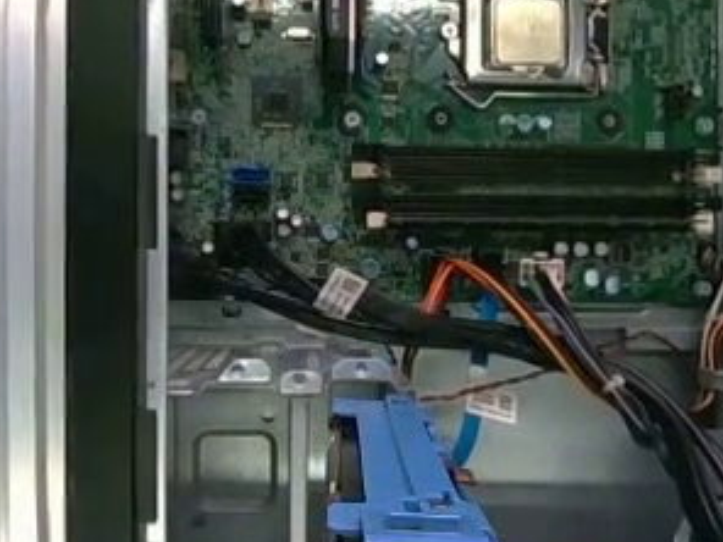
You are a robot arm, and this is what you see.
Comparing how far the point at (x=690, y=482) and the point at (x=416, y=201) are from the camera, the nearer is the point at (x=690, y=482).
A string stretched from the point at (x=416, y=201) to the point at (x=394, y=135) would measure 1.3 in.
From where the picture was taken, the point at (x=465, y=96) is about 16.8 in away.
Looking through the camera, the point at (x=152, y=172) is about 10.7 in away.
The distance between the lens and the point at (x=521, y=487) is 17.9 in.
